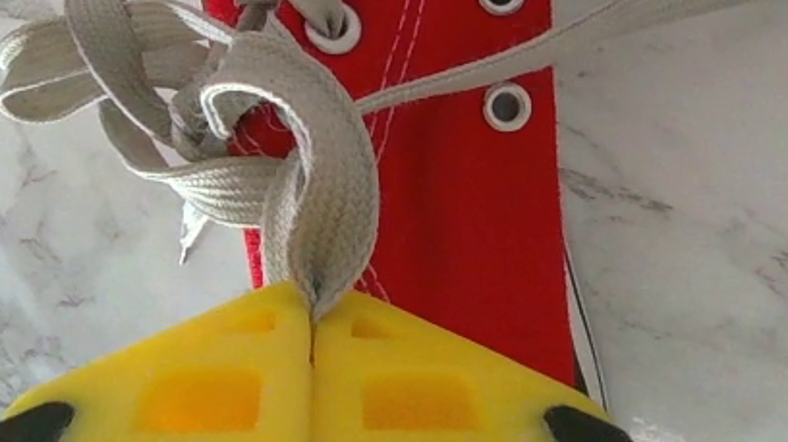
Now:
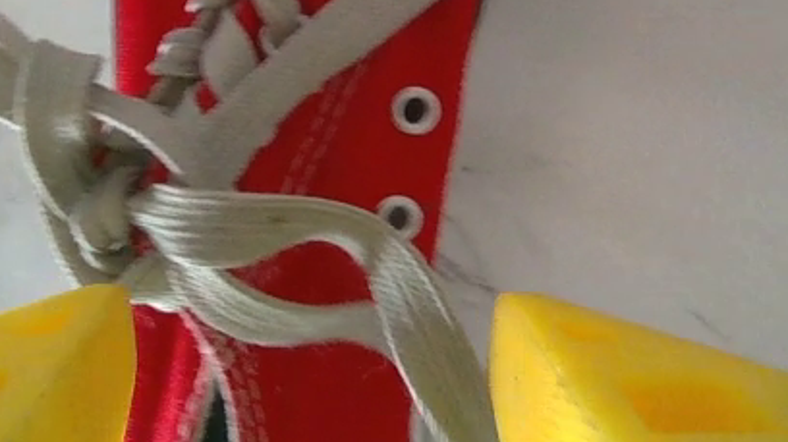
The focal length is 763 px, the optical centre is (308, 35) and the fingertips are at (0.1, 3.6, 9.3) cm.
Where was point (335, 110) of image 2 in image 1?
[417, 4]
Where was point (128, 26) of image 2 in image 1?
out of view
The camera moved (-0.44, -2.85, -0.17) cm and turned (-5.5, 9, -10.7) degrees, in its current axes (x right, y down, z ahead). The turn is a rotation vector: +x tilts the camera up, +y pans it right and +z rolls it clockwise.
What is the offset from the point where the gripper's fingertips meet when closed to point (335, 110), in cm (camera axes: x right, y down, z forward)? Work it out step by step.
Same point in image 1: (417, 4)
Lens distortion: small
Without the rotation = (417, 4) rotated by (5.5, -9, 10.7) degrees = (308, -59)
Shift in y = -59 − 110 = -169 px
Pixels from centre = -59 − 35 = -94 px
Depth = (focal length × move down − pixels from centre × move ahead) / shift = (763 × (-2.85) − (-94) × (-0.17)) / (-169) = (-2174.55 − 15.98) / (-169) = -2190.53 / (-169) = 13.0 cm
Right of the camera = (x − centre x) × depth / focal length = (335 − 308) × 13.0 / 763 = 0.5 cm
Down from the camera = (y − centre y) × depth / focal length = (110 − 35) × 13.0 / 763 = 1.3 cm
Offset = (right, down, depth) − fingertips = (0.5, 1.3, 13.0) − (0.1, 3.6, 9.3) = (0.4, -2.3, 3.7) cm
Would closing now pinch that exact spot? no
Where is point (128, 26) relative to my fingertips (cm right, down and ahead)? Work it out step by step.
Same point in image 1: out of view, so can't triangulate
Depth ≈ 16.0 cm
Right of the camera = (x − centre x) × depth / focal length = (128 − 308) × 16.0 / 763 = -3.8 cm
Down from the camera = (y − centre y) × depth / focal length = (26 − 35) × 16.0 / 763 = -0.2 cm
Offset = (right, down, depth) − fingertips = (-3.8, -0.2, 16.0) − (0.1, 3.6, 9.3) = (-3.9, -3.8, 6.7) cm
Would closing now pinch that exact spot? no
